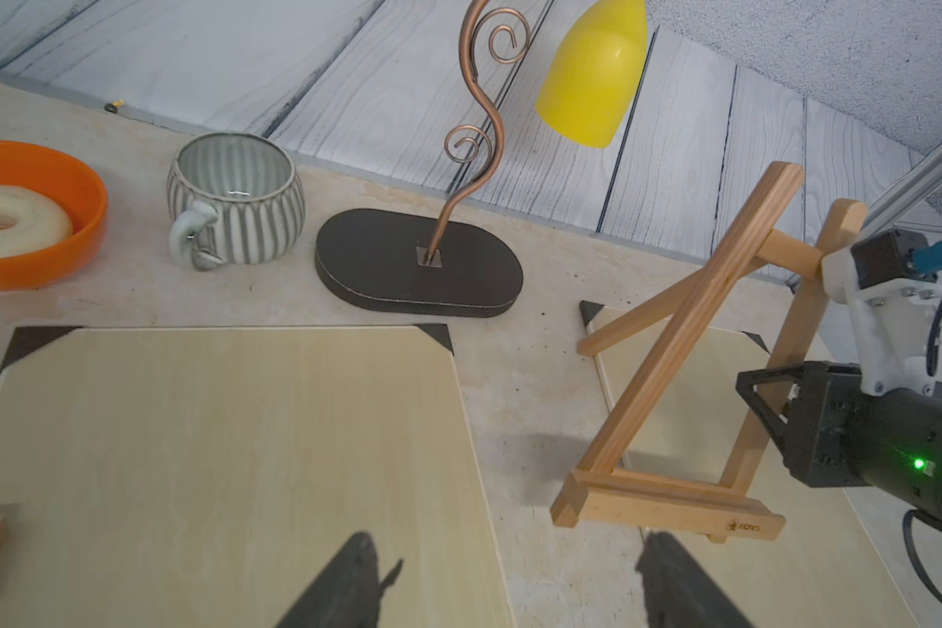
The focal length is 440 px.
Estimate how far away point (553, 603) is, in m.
0.314
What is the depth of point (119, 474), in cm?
26.1
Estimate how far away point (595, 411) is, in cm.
43.3
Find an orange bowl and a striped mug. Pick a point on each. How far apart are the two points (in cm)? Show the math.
Orange bowl: pixel (31, 268), depth ≈ 27.7 cm
Striped mug: pixel (257, 214), depth ≈ 34.2 cm
Difference across the image ≈ 11.6 cm
Depth difference = 34.2 - 27.7 = 6.5 cm
Total distance = sqrt(difference across the image^2 + depth difference^2) = sqrt(11.6^2 + 6.5^2) = 13.3 cm
